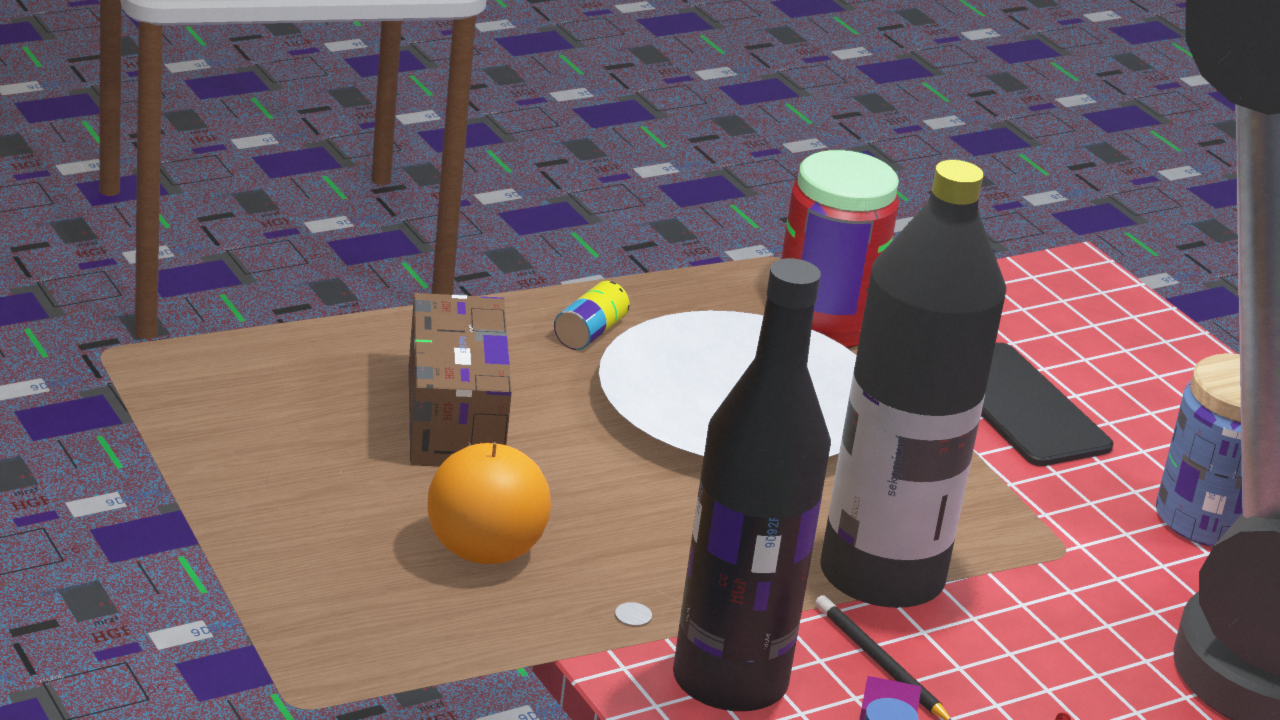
(1) From where this photo was taken, how far away is the jar at 841,233, in m? Number only.
Solution: 2.03
(2) The jar at 841,233 from the spot at 988,574, distance, in m? Number only.
Solution: 0.32
(3) Is the spot at 733,651 or the spot at 834,351 the nearer one?
Solution: spot at 733,651
(4) Find the distance between the bottle at 756,513 and the camera. Report lengths in m. Number only.
Solution: 1.61
(5) Now find how far the spot at 371,224 is from the coin at 633,614. Report lengths in m. Number only.
Solution: 1.96
(6) When you look at this photo, can you tell me which of the two, the coin at 633,614 or the spot at 371,224, is positioned farther away from the camera that took it?
Solution: spot at 371,224
(7) If you measured straight from the bottle at 756,513 to the spot at 282,558 with a ruler, what would you get, in m? Number only.
Solution: 0.35
(8) For this image, determine the depth of the spot at 1237,575. Report lengths in m. Number only.
Solution: 1.70
